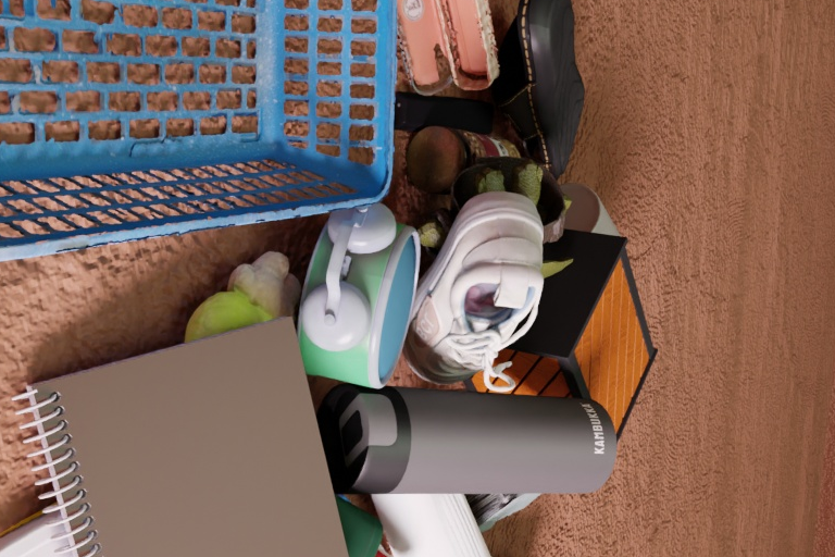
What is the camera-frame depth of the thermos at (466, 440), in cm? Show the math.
Edges: (320, 436), (616, 449)
Physical span across the line of sight ≈ 23.8 cm
Span in the image = √((616 − 320)² + (449 − 436)²) = 296 px
Focal length ≈ 1000 px
Distance from the camera = focal length × physical span ÷ span in the image = 1000 × 23.8 ÷ 296 = 80.4 cm
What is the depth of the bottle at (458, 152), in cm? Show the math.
Edges: (414, 187), (506, 140)
Physical span across the line of sight ≈ 8.9 cm
Span in the image = √((506 − 414)² + (187 − 140)²) = 103 px
Distance from the camera = focal length × physical span ÷ span in the image = 1000 × 8.9 ÷ 103 = 86.4 cm
